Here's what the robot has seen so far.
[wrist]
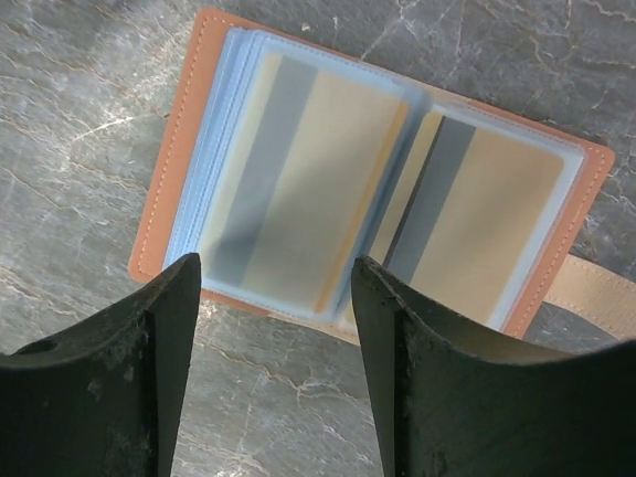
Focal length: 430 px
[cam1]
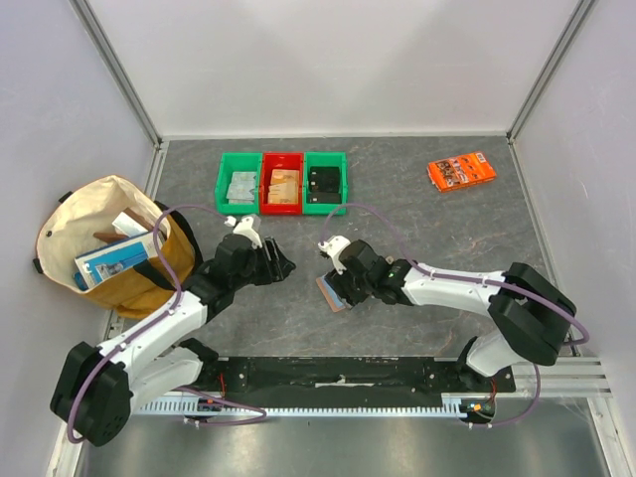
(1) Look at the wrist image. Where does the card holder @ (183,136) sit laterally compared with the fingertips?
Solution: Left by 3.3 cm
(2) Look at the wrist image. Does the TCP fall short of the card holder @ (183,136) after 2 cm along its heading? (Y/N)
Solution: Y
